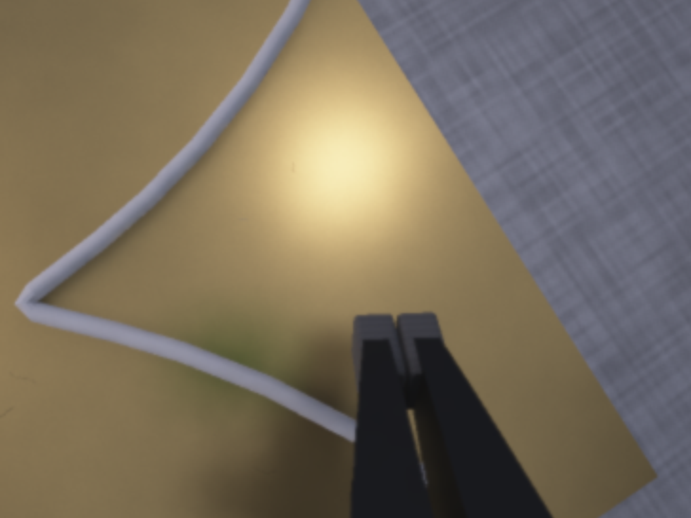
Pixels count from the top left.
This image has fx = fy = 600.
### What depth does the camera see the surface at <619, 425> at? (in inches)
The distance from the camera to the surface at <619, 425> is 7in.

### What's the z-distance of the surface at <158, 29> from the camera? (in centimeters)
Relative to the camera, the surface at <158, 29> sits at a depth of 17cm.

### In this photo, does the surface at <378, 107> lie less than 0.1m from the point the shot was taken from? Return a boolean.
False

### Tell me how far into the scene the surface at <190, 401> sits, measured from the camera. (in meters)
From the viewpoint of this photo, the surface at <190, 401> is 0.16m away.

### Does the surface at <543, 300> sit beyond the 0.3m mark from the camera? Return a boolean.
False

